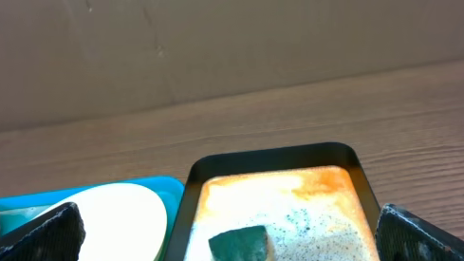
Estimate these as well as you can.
| fingertip-to-tray @ (326,154) lateral offset | right 12.1 centimeters |
| forward end effector travel left to the tray @ (326,154) | 25.3 centimeters |
